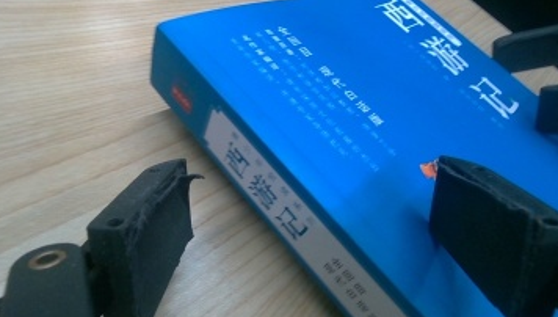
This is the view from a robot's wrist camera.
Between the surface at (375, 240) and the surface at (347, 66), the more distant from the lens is the surface at (347, 66).
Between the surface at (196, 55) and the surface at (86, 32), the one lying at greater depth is the surface at (86, 32).
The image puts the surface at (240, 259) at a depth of 0.12 m.
